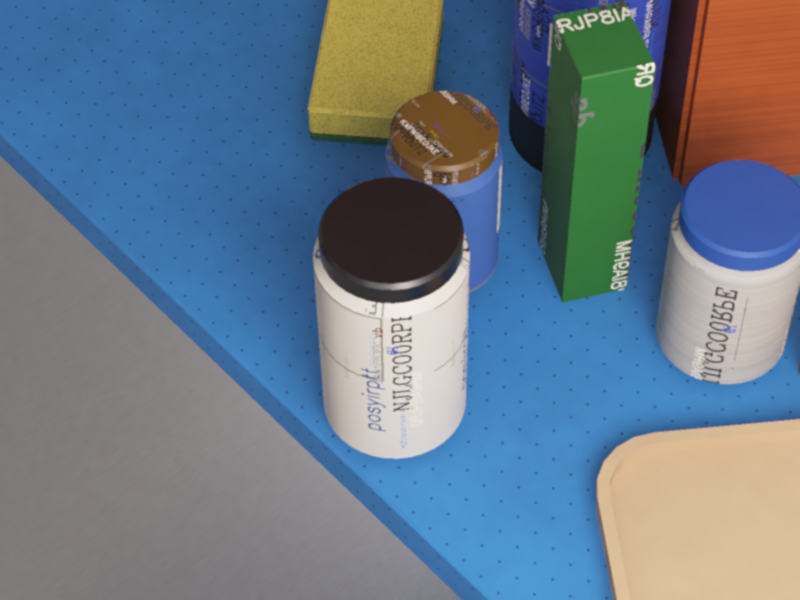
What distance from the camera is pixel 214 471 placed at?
214.5 centimetres

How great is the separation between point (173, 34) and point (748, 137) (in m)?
0.372

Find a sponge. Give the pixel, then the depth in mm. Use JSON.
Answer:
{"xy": [372, 66], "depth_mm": 1200}

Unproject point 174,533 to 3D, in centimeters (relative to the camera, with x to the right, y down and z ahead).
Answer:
(-24.0, 24.8, 209.8)

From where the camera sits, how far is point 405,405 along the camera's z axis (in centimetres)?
101.5

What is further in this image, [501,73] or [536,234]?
[501,73]

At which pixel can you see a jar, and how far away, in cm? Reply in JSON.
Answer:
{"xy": [731, 272], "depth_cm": 101.0}

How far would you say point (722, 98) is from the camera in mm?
1118

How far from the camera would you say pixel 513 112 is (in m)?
1.176

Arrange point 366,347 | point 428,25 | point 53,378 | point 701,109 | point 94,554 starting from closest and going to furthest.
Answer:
point 366,347 < point 701,109 < point 428,25 < point 94,554 < point 53,378

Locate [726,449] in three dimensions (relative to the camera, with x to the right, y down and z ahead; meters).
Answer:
(0.175, 0.080, 1.058)

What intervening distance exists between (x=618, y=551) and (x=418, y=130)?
0.804 ft

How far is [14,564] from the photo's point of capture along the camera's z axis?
207.7 cm

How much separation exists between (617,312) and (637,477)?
4.42 inches

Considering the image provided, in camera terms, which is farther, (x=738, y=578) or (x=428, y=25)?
(x=428, y=25)

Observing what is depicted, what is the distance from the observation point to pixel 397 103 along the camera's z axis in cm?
118.1

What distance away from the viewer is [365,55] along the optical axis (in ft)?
3.955

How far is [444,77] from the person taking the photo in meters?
1.232

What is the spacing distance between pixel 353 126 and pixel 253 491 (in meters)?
1.002
